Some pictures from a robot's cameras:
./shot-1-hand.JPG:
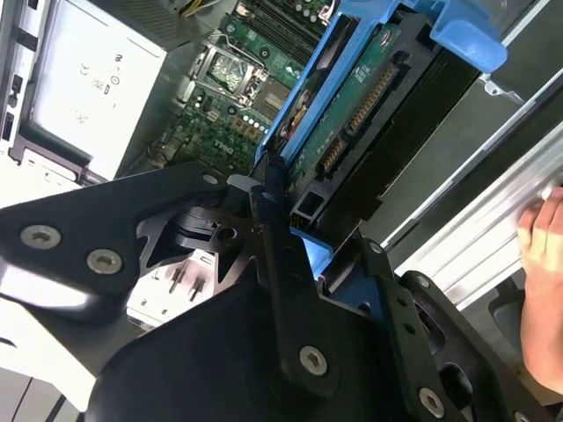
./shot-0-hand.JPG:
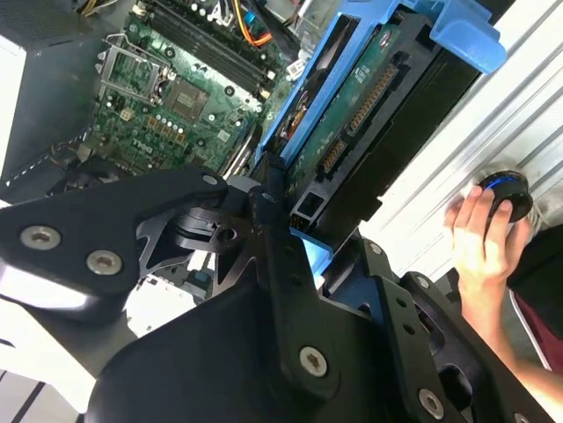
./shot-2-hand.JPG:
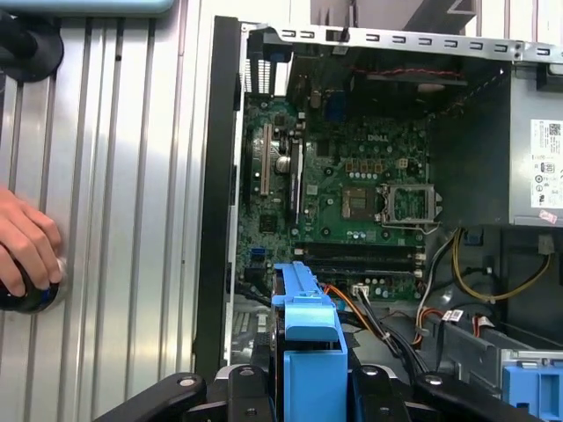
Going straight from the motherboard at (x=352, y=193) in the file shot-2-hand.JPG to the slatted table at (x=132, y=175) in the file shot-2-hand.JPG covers 0.277 m.
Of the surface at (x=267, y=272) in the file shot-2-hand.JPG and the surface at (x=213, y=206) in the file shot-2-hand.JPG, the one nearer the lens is the surface at (x=213, y=206) in the file shot-2-hand.JPG.
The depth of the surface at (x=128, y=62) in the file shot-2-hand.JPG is 0.448 m.
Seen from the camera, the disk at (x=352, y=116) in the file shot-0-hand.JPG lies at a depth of 0.110 m.
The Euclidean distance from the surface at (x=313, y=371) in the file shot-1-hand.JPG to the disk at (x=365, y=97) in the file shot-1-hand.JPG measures 0.080 m.
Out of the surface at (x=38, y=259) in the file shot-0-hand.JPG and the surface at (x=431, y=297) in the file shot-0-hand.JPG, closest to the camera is the surface at (x=38, y=259) in the file shot-0-hand.JPG.
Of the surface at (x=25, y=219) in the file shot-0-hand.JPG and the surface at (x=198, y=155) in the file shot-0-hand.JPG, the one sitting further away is the surface at (x=198, y=155) in the file shot-0-hand.JPG.
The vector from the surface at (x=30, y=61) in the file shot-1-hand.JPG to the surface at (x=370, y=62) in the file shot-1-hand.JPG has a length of 0.258 m.
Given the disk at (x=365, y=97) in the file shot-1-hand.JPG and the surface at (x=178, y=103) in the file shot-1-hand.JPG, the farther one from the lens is the surface at (x=178, y=103) in the file shot-1-hand.JPG.
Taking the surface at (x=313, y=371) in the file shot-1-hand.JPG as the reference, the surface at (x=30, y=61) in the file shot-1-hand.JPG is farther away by 0.187 m.
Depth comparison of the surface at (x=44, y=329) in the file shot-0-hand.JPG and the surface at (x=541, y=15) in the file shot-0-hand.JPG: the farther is the surface at (x=541, y=15) in the file shot-0-hand.JPG.
